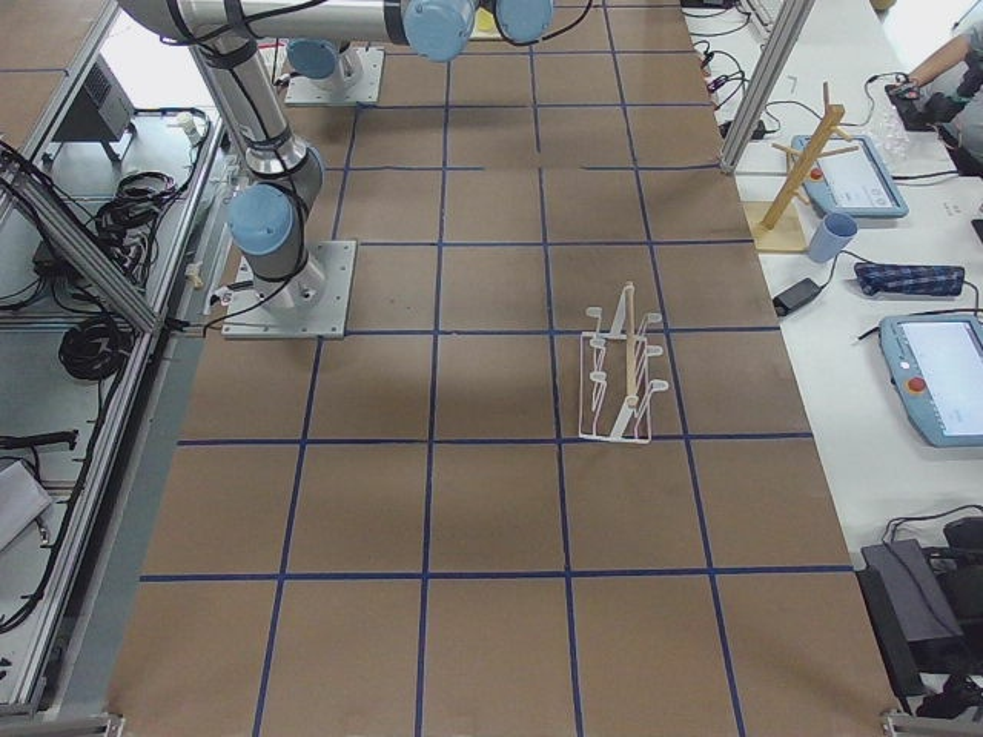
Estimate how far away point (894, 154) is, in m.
1.54
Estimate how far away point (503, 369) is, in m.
1.14
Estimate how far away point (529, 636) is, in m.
0.90
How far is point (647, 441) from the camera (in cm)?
105.7
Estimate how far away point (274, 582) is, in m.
0.94
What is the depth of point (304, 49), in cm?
131.7
